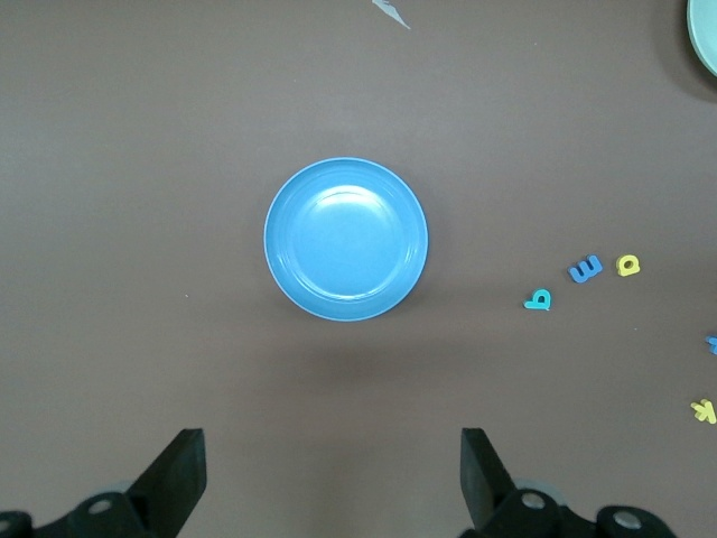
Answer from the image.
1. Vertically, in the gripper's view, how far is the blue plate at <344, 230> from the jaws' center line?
8.3 centimetres up.
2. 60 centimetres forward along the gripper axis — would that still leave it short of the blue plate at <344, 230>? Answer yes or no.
No.
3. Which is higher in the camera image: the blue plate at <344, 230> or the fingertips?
The blue plate at <344, 230>.
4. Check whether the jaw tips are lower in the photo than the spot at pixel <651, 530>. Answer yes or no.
No.
